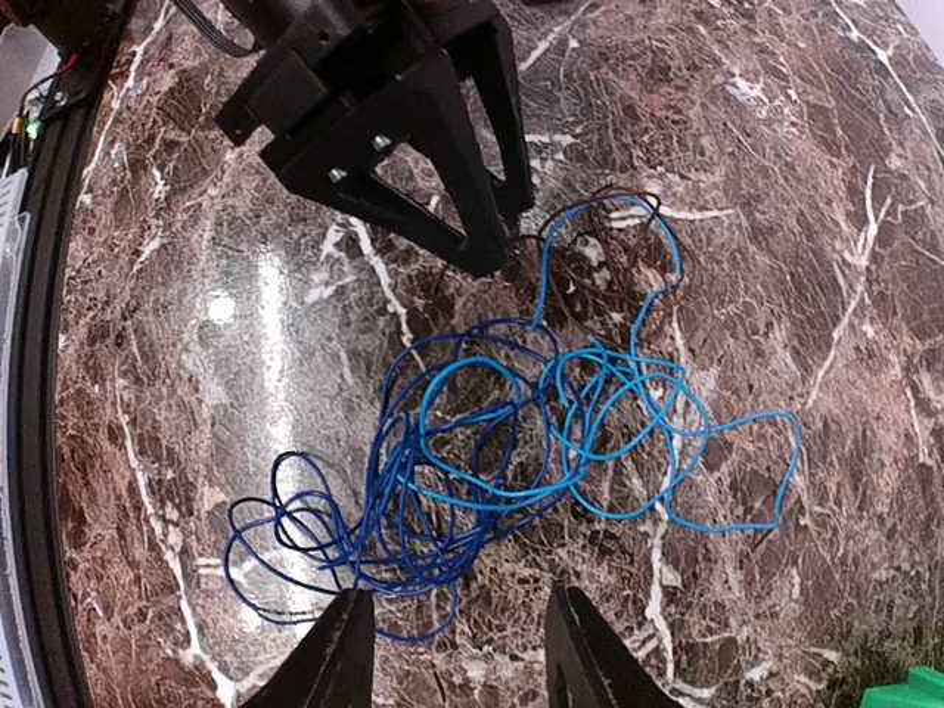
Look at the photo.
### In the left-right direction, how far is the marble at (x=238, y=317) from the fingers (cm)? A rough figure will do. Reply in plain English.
For the fingers to line up with the marble at (x=238, y=317), the hand should shift 12 centimetres left.

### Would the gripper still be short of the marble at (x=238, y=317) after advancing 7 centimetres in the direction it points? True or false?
true

